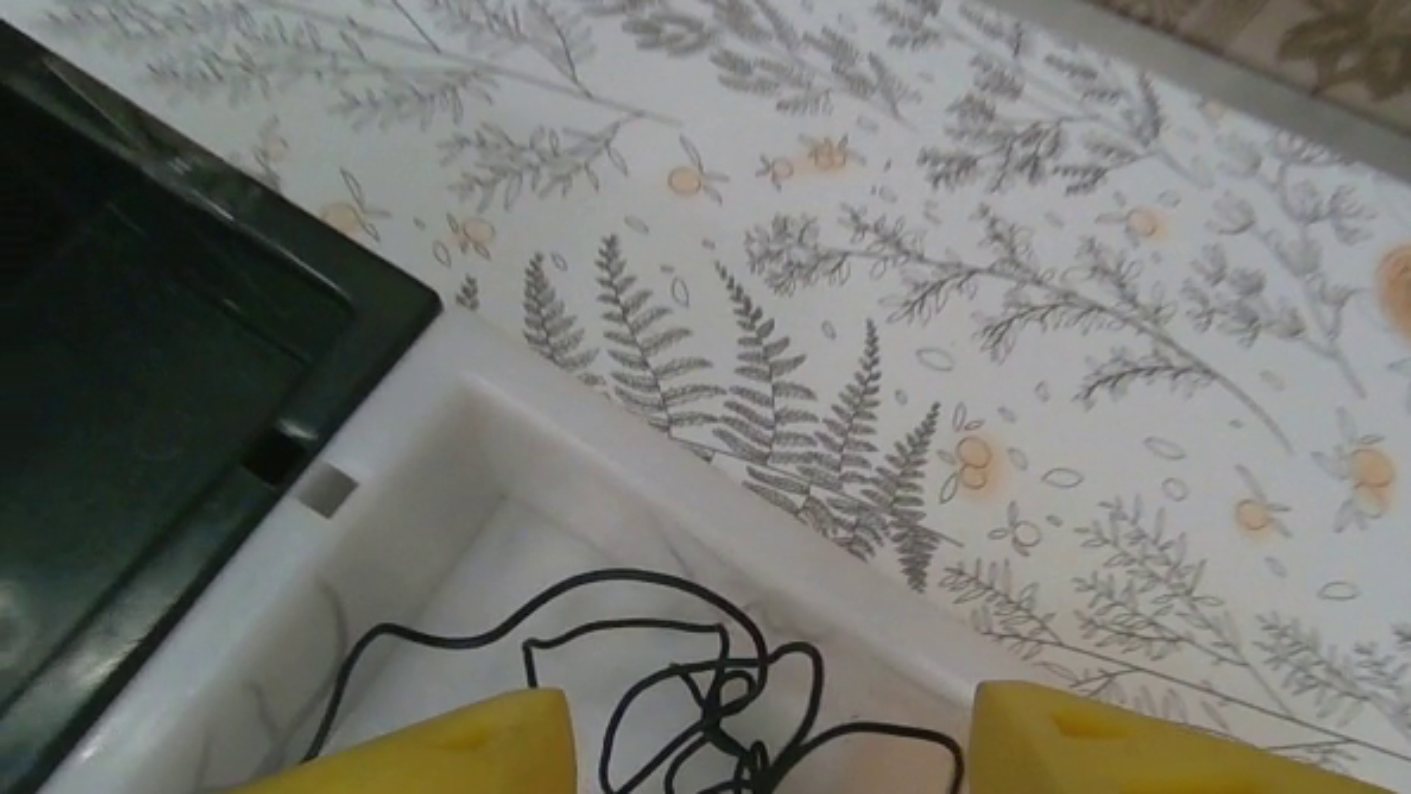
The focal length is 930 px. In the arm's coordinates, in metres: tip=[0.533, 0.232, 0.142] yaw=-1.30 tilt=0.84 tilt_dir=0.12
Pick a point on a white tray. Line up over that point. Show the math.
White tray: at (483, 436)
Where the gripper would land: (679, 746)
Gap right in the picture ~ -0.041 m
Gap up in the picture ~ 0.052 m
Picture right, in the arm's axes = (cos(yaw), sin(yaw)) = (cos(-1.30), sin(-1.30)) = (0.267, -0.964)
Picture up, in the arm's axes = (-sin(yaw), cos(yaw)) = (0.964, 0.267)
Move = gap right * picture right + gap up * picture up = -0.041 * (0.267, -0.964) + 0.052 * (0.964, 0.267) = (0.039, 0.053) m
New position = tip + move = (0.533, 0.232) + (0.039, 0.053) = (0.572, 0.285) m
Distance to move = sqrt(0.039**2 + 0.053**2) = 0.066 m
Already lined up (within 0.02 m)? 0.066 >= 0.02, so no
